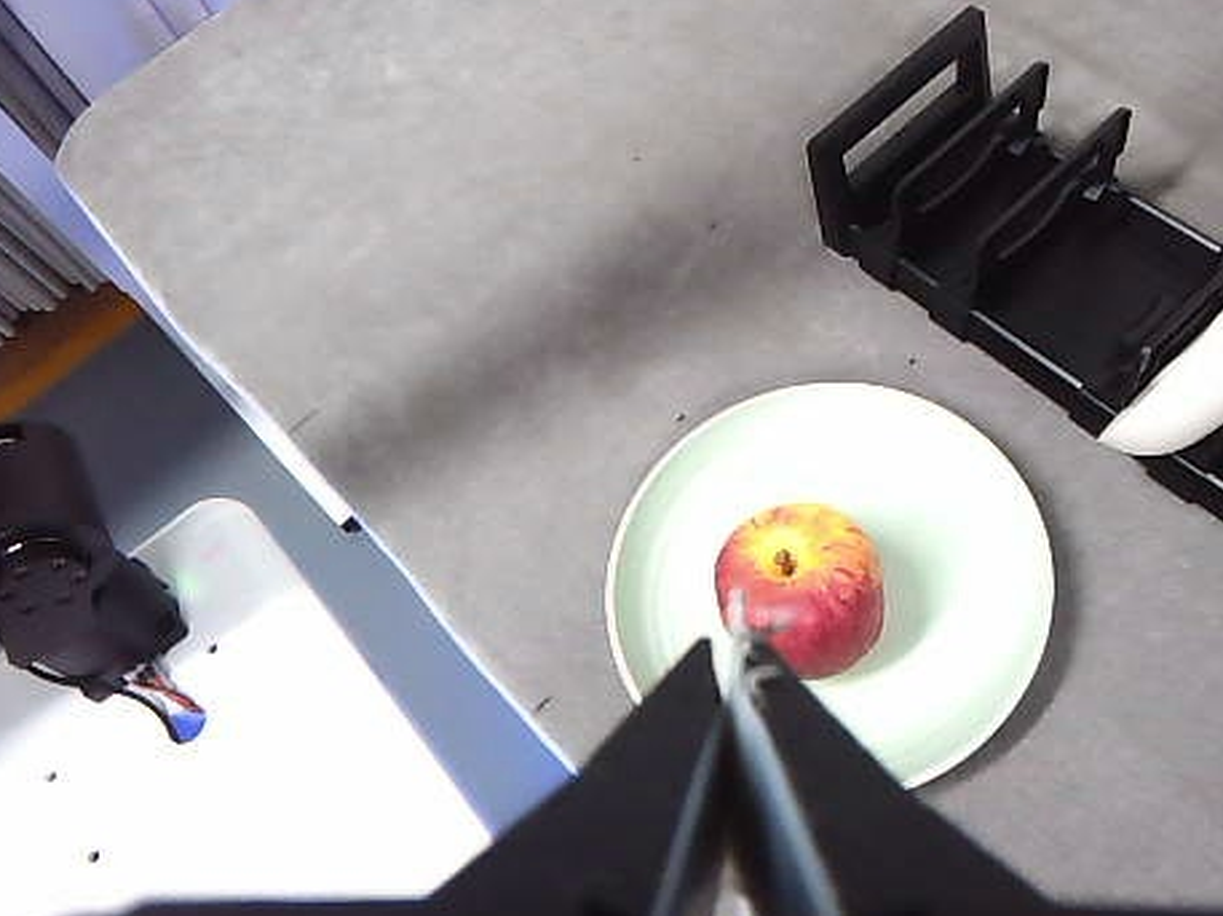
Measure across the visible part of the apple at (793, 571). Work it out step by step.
Actual span ≈ 7.5 cm
Opposite edges: (739, 528), (877, 638)
Span in the image = √((877 − 739)² + (638 − 528)²) = 176 px
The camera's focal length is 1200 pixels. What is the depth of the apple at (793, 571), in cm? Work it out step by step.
Depth = focal length × actual span / span in the image = 1200 × 7.5 / 176 = 51.1 cm
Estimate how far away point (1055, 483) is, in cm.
57.0
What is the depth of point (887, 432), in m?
0.585
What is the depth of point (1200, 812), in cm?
48.9
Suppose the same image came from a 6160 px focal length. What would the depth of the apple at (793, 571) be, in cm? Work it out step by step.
Depth = focal length × actual span / span in the image = 6160 × 7.5 / 176 = 262.5 cm
